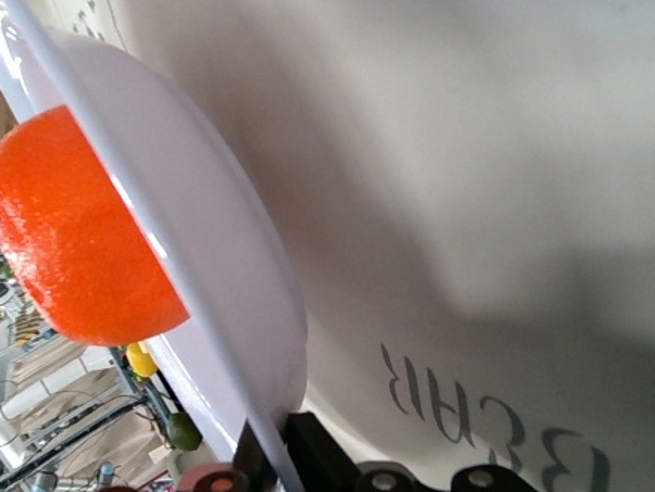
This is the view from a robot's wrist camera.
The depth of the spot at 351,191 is 15 centimetres.
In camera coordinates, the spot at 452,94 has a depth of 10 centimetres.
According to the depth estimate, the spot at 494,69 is 9 centimetres from the camera.
